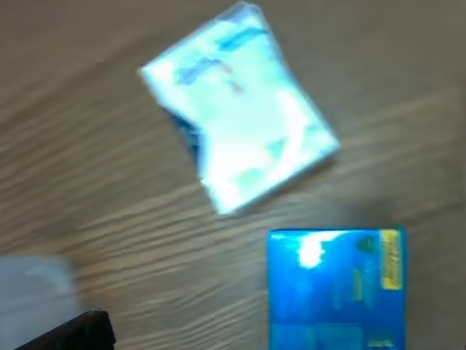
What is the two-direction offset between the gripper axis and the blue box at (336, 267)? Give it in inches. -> 1.2 inches to the right, then 2.4 inches down.
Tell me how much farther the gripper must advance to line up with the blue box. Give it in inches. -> 4.5 inches.
